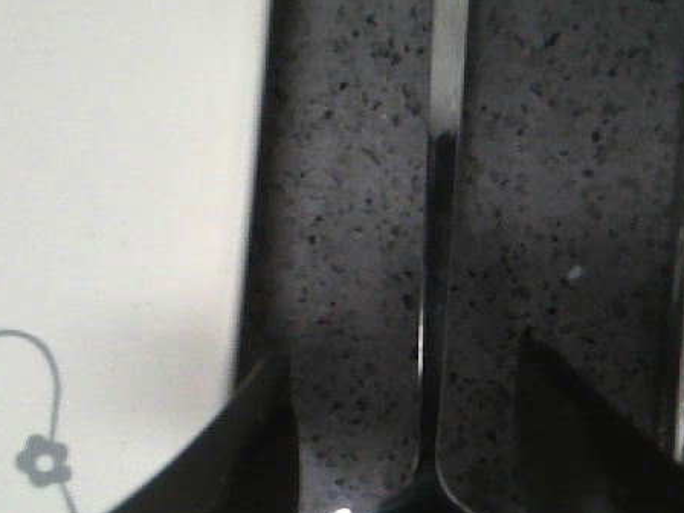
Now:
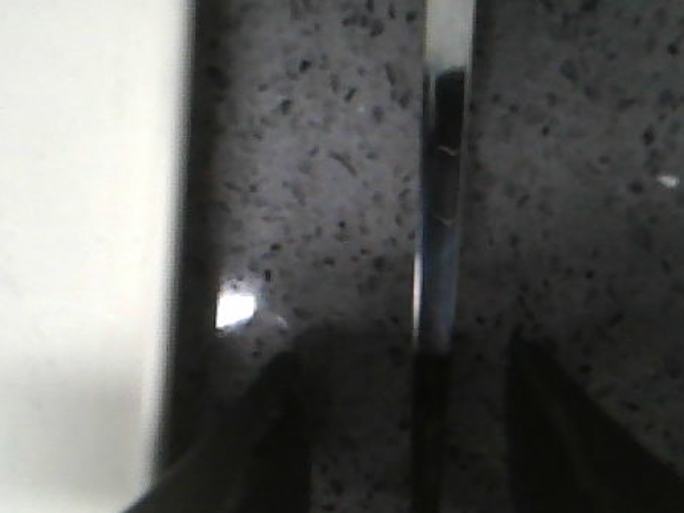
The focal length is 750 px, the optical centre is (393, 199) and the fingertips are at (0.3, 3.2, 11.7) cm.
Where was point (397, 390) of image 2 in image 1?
[409, 328]
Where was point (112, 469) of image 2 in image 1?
[191, 388]
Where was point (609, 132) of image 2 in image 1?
[567, 132]
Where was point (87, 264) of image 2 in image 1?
[180, 231]
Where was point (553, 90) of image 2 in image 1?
[525, 103]
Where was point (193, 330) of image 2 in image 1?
[255, 281]
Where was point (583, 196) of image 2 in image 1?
[549, 179]
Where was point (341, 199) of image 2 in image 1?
[368, 182]
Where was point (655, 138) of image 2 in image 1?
[601, 137]
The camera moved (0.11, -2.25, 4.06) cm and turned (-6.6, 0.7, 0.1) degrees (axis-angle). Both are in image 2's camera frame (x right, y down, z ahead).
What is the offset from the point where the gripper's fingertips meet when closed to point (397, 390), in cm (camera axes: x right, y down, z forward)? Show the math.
In image 1: (409, 328)
Lens distortion: small
Corrected for the turn = (409, 328) rotated by (6.6, -0.7, -0.1) degrees = (400, 240)
Parallax in y = 240 - 390 = -150 px
Pixels from centre = 240 - 199 = 41 px
Depth = (focal length * move down - pixels from centre * move ahead) / parallax = (750 * (-2.25) - 41 * 4.06) / (-150) = (-1687.5 - 166.46) / (-150) = -1853.96 / (-150) = 12.4 cm
Right of the camera = (x - centre x) * depth / focal length = (397 - 393) * 12.4 / 750 = 0.1 cm
Down from the camera = (y - centre y) * depth / focal length = (390 - 199) * 12.4 / 750 = 3.2 cm
Offset = (right, down, depth) - fingertips = (0.1, 3.2, 12.4) - (0.3, 3.2, 11.7) = (-0.2, 0.0, 0.7) cm
Is that point where the fingertips would close? maybe
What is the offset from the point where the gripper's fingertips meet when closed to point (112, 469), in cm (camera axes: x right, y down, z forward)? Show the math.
In image 1: (191, 388)
Lens distortion: small
Corrected for the turn = (191, 388) rotated by (6.6, -0.7, -0.1) degrees = (186, 299)
Parallax in y = 299 - 469 = -170 px
Pixels from centre = 299 - 199 = 100 px
Depth = (focal length * move down - pixels from centre * move ahead) / parallax = (750 * (-2.25) - 100 * 4.06) / (-170) = (-1687.5 - 406) / (-170) = -2093.5 / (-170) = 12.3 cm
Right of the camera = (x - centre x) * depth / focal length = (112 - 393) * 12.3 / 750 = -4.6 cm
Down from the camera = (y - centre y) * depth / focal length = (469 - 199) * 12.3 / 750 = 4.4 cm
Offset = (right, down, depth) - fingertips = (-4.6, 4.4, 12.3) - (0.3, 3.2, 11.7) = (-4.9, 1.2, 0.6) cm
Is that point where the fingertips would close? maybe
